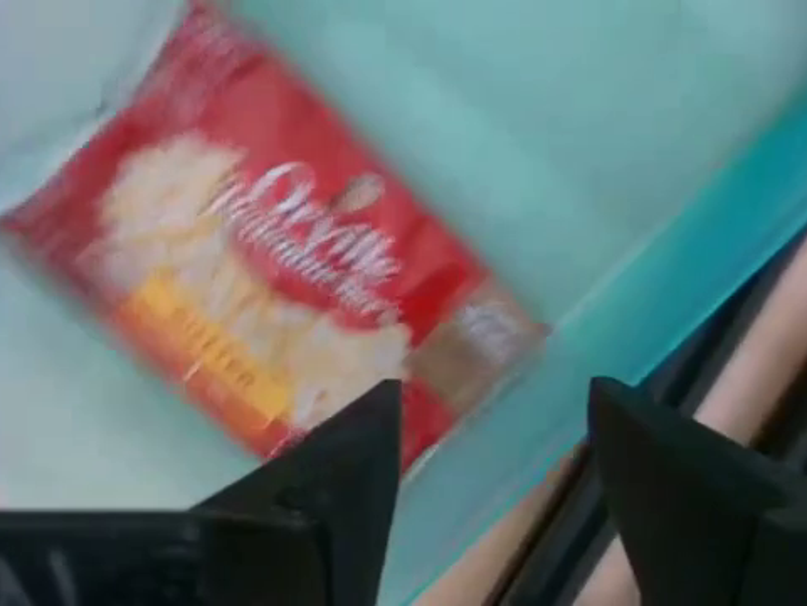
Is the popcorn bag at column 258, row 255 higher or lower than the gripper's aim point in the wrist camera, and by what distance?
Up: 0.5 centimetres
sideways move needed to align with the popcorn bag?
[a] left: 7.5 centimetres
[b] right: 7.5 centimetres
a
Tell me whether the jaws would still fall short of the popcorn bag once pushed 4 centimetres along their axis.
[a] Yes
[b] No
a
